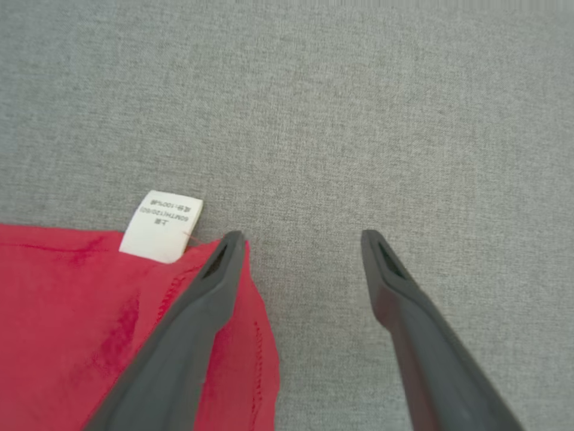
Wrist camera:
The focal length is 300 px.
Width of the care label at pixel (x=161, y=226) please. 1.0 in
